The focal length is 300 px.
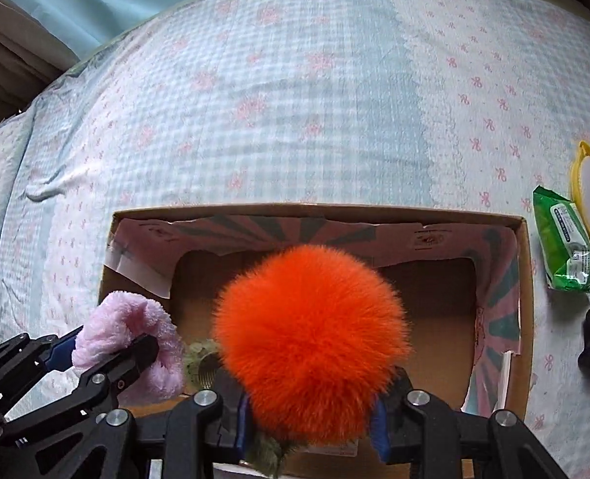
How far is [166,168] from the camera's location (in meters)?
0.35

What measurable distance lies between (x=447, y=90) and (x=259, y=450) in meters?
0.36

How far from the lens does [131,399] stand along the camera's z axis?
0.14m

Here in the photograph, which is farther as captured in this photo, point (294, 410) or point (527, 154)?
point (527, 154)

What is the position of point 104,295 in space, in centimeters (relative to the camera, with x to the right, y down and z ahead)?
(-16.2, 4.3, 21.4)

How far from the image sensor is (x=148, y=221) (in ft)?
0.77

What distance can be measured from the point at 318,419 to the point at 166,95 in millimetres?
473

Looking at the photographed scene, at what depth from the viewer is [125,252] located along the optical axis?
23.5 cm

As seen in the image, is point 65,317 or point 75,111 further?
point 75,111

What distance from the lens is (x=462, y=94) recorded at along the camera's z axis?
0.27m

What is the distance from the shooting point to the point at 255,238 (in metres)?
0.24

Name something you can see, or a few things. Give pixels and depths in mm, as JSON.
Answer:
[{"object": "blue-and-pink checked sheet", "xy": [308, 102], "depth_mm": 319}, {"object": "box", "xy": [525, 298], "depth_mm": 135}, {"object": "green packet", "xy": [564, 241], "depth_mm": 176}, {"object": "pink scrunchie", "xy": [128, 337], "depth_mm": 132}, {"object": "orange pompom", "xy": [308, 342], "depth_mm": 81}]

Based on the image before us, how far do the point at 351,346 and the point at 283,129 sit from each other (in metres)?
0.28

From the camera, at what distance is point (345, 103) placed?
30.6cm

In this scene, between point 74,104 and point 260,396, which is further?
point 74,104

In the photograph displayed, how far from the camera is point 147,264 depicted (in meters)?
0.26

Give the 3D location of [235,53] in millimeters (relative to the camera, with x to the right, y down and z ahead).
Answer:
(-89, -278, 377)

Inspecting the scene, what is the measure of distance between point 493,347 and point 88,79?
87.3cm
